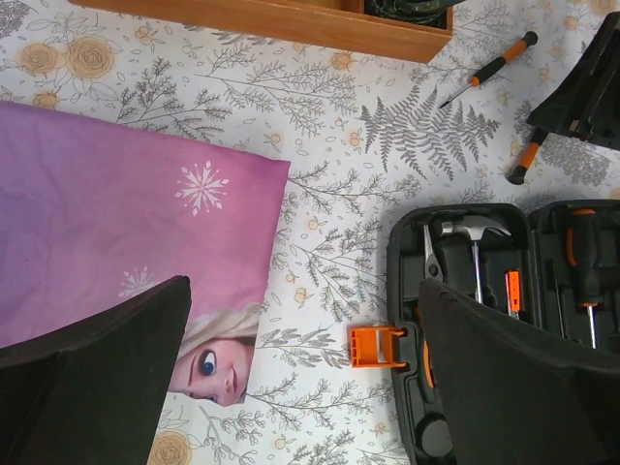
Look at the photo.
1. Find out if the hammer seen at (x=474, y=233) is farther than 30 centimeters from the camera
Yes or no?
Yes
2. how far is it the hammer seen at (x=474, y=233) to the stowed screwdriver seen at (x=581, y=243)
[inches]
I get 4.6 inches.
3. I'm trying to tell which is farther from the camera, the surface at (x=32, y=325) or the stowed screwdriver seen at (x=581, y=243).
That's the stowed screwdriver seen at (x=581, y=243).
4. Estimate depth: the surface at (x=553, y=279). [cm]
I'd say 37.9 centimeters.
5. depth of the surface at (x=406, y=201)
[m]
Approximately 0.380 meters.
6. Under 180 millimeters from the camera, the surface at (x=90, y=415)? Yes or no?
Yes
